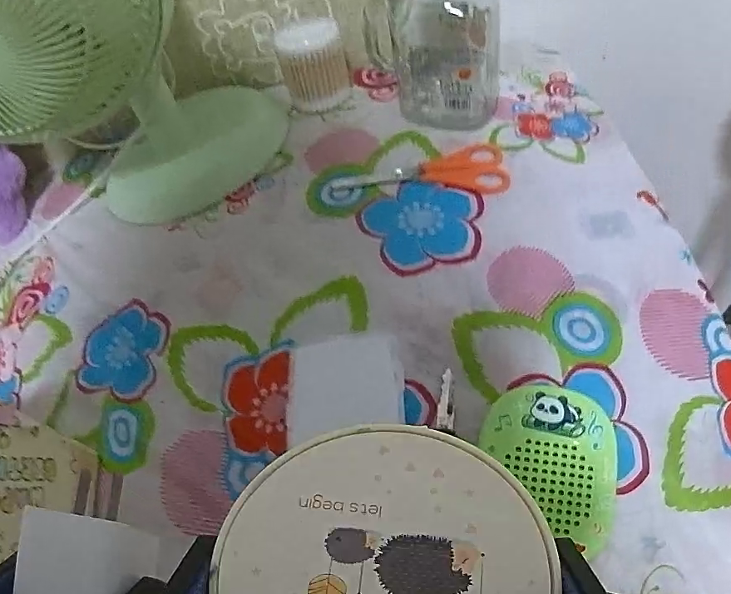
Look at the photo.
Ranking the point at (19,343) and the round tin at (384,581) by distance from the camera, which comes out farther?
the point at (19,343)
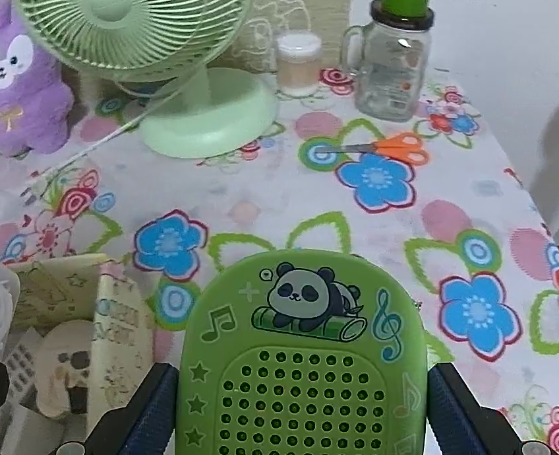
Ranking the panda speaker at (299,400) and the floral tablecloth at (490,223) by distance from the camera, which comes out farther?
the floral tablecloth
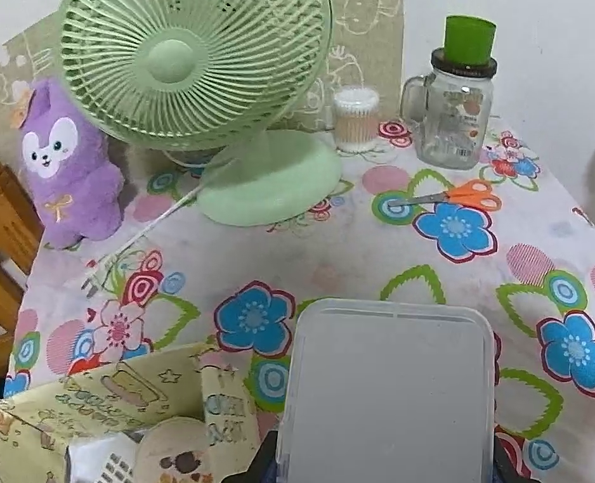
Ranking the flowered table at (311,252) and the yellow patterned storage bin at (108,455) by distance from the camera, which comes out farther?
the flowered table
